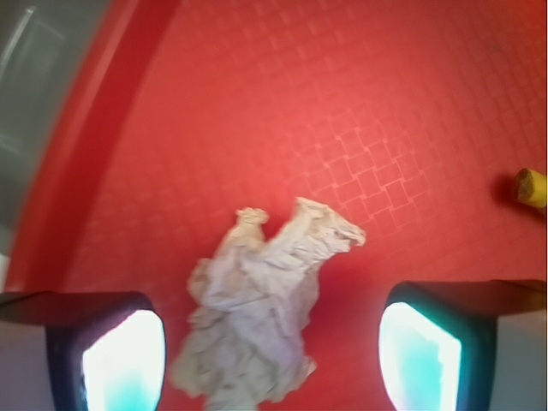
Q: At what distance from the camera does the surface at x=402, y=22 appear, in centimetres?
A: About 10.6 centimetres.
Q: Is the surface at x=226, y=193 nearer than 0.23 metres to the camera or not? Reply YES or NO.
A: YES.
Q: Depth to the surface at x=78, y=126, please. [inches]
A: Roughly 3.8 inches.
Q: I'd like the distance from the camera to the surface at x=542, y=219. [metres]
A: I'd say 0.104 metres.
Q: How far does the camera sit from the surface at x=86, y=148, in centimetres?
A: It's about 10.0 centimetres away.
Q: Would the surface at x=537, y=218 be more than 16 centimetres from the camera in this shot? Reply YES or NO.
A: NO.
